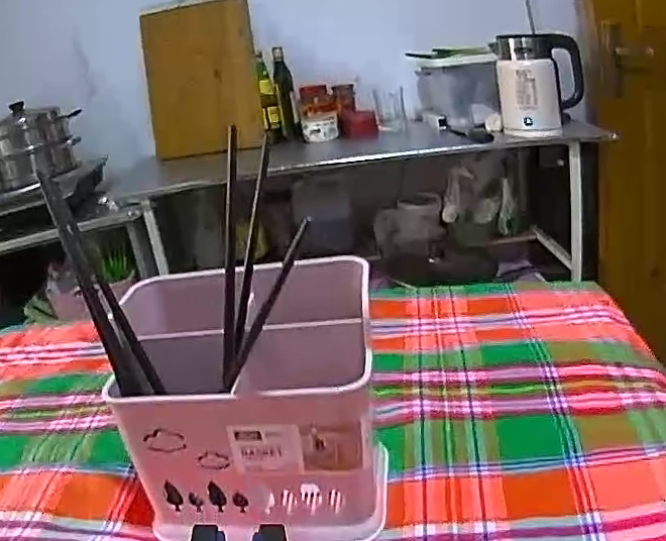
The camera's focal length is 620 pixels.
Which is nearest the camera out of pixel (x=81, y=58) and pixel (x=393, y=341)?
pixel (x=393, y=341)

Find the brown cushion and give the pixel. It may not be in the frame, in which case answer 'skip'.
skip

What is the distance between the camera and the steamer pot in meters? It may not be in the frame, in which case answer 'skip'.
1.41 m

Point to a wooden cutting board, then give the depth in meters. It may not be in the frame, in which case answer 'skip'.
(x=202, y=76), 1.66 m

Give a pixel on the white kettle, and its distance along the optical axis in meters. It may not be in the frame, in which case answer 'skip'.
(x=530, y=91), 1.32 m

